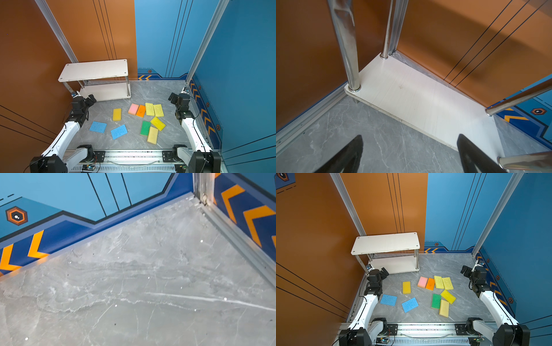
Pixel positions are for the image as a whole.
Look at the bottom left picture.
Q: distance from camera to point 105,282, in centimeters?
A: 41.3
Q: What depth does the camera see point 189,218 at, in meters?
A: 0.464
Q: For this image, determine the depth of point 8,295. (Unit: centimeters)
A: 46.1
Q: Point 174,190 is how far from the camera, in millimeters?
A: 537
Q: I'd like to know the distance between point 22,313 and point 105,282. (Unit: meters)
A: 0.188
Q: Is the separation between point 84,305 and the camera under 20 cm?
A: no
